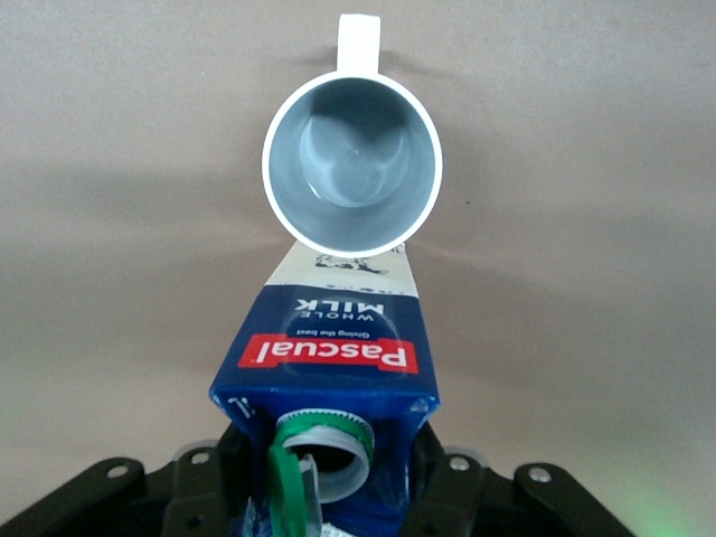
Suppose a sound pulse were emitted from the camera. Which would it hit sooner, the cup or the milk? the milk
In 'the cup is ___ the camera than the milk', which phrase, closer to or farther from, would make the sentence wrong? closer to
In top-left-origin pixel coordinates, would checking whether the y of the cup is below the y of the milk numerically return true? yes
